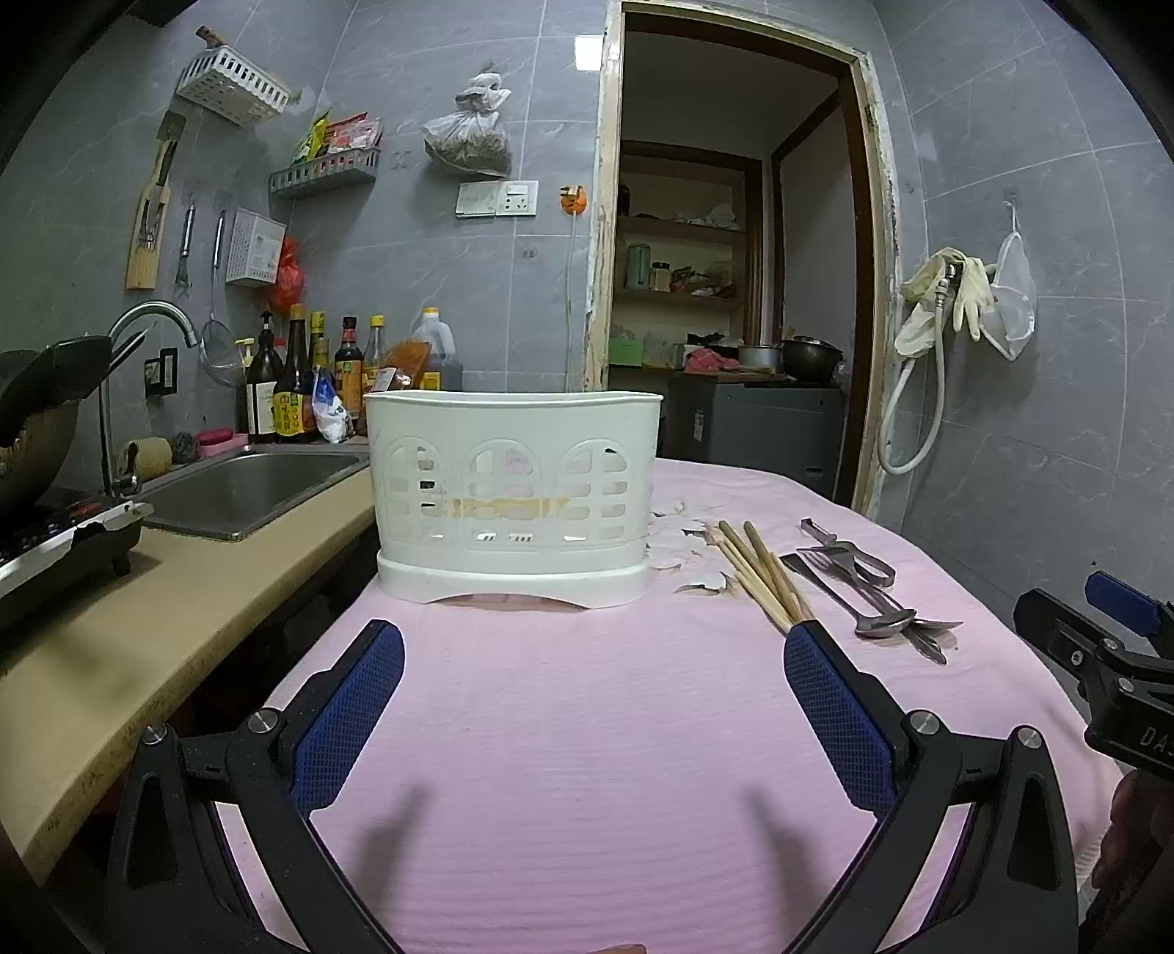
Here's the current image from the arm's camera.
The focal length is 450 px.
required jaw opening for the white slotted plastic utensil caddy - 118 mm.
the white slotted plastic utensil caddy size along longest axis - 176 mm.
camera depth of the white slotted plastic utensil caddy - 252 mm.
